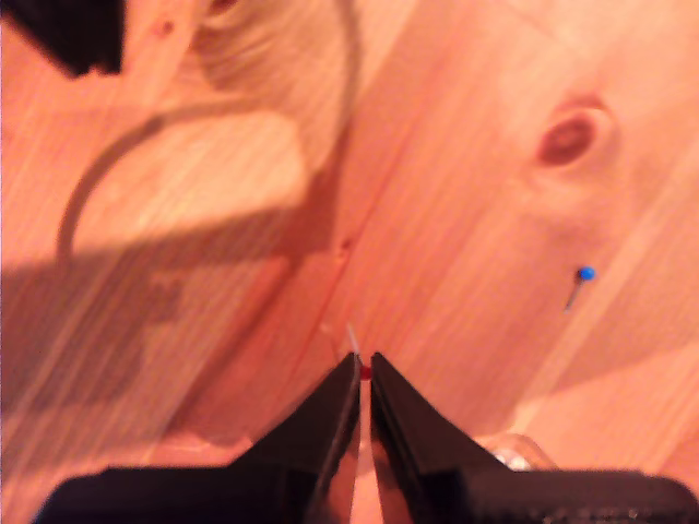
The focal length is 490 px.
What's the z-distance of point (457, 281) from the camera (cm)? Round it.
14 centimeters
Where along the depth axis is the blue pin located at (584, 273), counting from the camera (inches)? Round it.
6 inches
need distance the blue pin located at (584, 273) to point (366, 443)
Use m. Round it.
0.08 meters
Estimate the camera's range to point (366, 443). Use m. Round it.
0.15 meters
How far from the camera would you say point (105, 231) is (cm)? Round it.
13 centimeters
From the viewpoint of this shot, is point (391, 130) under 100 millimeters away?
nope
